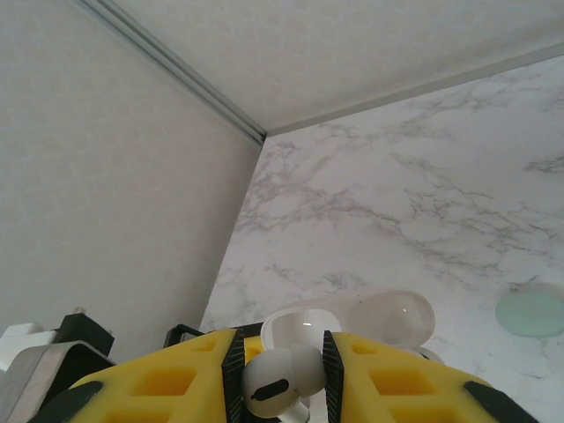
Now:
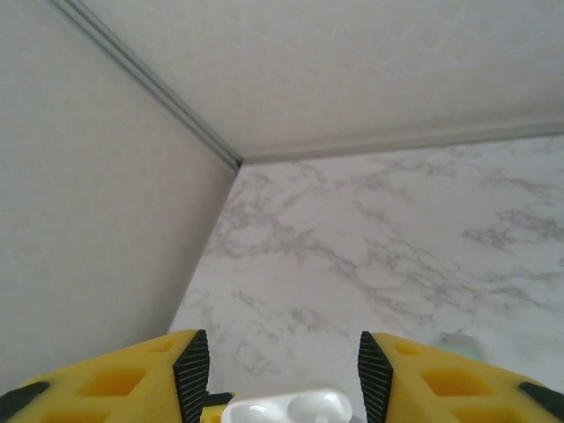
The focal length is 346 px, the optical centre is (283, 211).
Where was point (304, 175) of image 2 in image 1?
[332, 136]
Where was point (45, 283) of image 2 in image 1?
[75, 267]
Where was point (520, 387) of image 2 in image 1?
on the gripper
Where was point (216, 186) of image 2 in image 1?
[242, 162]
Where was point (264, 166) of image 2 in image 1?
[290, 134]
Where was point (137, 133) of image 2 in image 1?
[155, 110]
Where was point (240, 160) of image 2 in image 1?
[264, 134]
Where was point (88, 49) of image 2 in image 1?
[96, 26]
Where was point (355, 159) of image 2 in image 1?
[388, 108]
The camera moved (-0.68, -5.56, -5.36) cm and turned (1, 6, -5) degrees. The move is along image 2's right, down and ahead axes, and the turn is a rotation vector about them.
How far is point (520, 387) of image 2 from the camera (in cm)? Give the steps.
Same point in image 1: it moves with the camera, so can't triangulate
Depth by eye ≈ 6.2 cm
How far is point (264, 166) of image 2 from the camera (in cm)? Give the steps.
Same point in image 1: (290, 134)
Lens distortion: small
Corrected for the turn = (290, 134) rotated by (-1, -6, 5) degrees = (260, 139)
Shift in y = 139 - 166 = -27 px
Pixels from centre = 139 - 211 = -72 px
Depth = (focal length × move down - pixels from centre × move ahead) / shift = (346 × (-5.56) - (-72) × (-5.36)) / (-27) = (-1923.76 - 385.92) / (-27) = -2309.68 / (-27) = 85.5 cm
